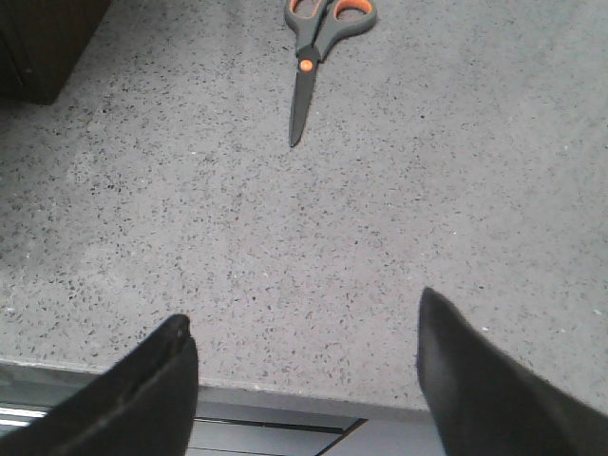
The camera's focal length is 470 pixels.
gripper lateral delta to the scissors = 0.4 inches right
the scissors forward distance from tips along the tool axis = 12.9 inches
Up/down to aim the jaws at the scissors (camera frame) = Up
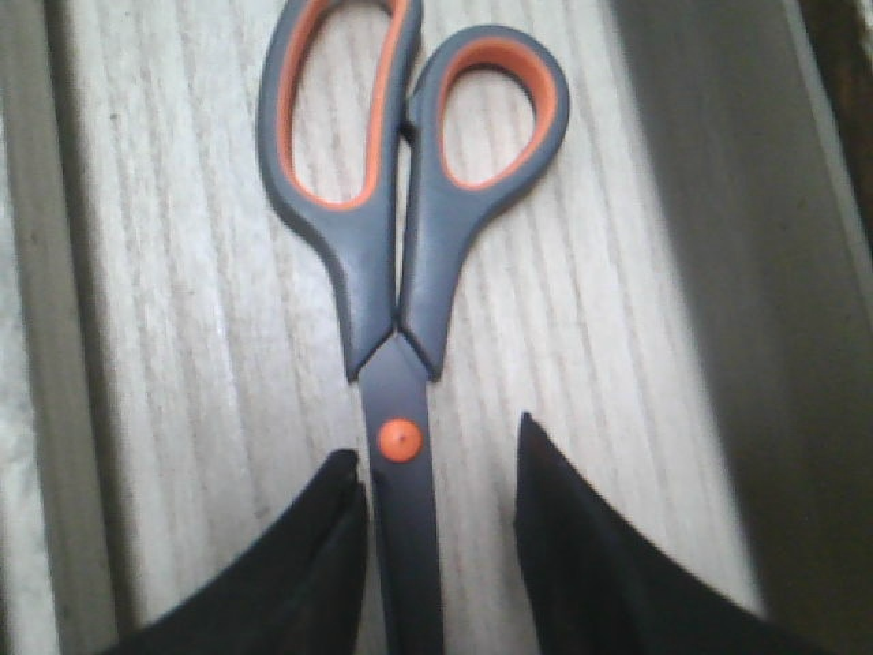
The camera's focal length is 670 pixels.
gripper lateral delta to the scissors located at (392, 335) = 0.5 inches left
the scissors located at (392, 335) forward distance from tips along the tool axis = 2.0 inches
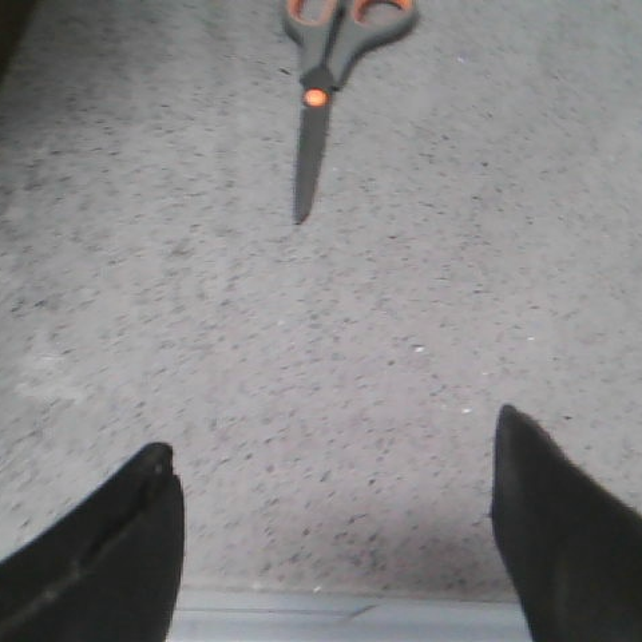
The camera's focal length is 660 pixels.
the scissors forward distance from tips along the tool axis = 12.5 inches
